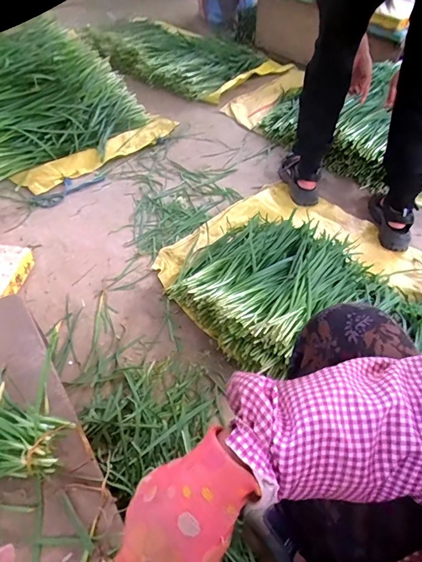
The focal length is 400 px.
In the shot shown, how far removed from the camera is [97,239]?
1046mm

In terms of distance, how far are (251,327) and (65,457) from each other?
1.253 feet

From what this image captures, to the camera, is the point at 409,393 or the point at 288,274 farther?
the point at 288,274

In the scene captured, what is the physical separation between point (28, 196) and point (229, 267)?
654 millimetres

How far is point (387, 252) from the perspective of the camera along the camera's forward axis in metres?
1.058

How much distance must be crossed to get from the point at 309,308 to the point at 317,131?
50.8cm

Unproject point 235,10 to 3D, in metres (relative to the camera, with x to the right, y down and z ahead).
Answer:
(0.117, -1.265, 1.874)

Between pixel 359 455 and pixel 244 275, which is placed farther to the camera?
pixel 244 275

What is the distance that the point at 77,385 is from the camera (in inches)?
30.59

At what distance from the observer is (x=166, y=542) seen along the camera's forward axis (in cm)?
26.2

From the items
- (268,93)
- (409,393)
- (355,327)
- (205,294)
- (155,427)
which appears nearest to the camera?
(409,393)

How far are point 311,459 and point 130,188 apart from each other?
1.032 m

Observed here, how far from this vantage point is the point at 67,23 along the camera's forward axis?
2024mm

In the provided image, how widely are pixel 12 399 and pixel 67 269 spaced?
1.591 feet

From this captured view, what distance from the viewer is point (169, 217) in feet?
3.606

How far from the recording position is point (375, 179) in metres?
1.220

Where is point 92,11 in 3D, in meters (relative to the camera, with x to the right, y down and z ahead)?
(-0.603, -1.370, 2.037)

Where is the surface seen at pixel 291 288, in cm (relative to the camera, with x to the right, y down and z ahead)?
(15.7, 1.5, 78.0)

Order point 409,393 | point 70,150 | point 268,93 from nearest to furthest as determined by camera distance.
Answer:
point 409,393
point 70,150
point 268,93

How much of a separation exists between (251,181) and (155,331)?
587 millimetres

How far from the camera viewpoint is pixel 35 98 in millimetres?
1223

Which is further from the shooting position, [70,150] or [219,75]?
[219,75]

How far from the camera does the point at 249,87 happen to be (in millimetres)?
1569
